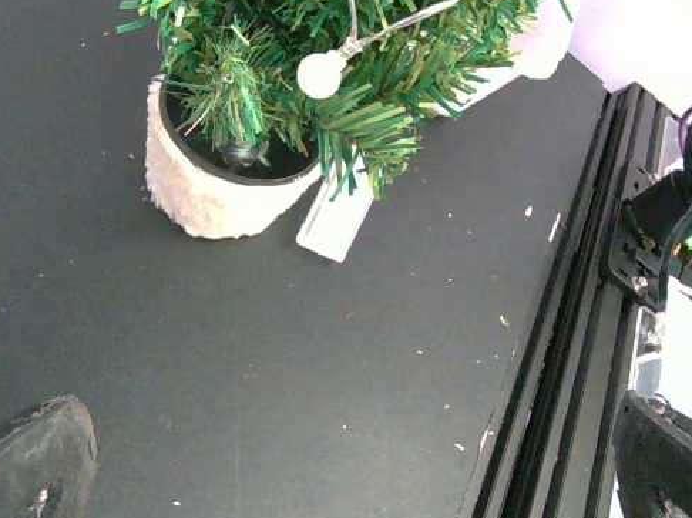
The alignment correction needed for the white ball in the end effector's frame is 1.5 centimeters left and 4.0 centimeters up.
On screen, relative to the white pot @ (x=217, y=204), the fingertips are lower.
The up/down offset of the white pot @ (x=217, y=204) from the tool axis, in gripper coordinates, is 4.4 centimeters down.
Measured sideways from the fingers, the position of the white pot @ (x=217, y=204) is 7.7 centimeters left.
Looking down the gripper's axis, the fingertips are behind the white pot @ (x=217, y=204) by 20.9 centimeters.
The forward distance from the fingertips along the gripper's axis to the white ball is 12.6 centimeters.
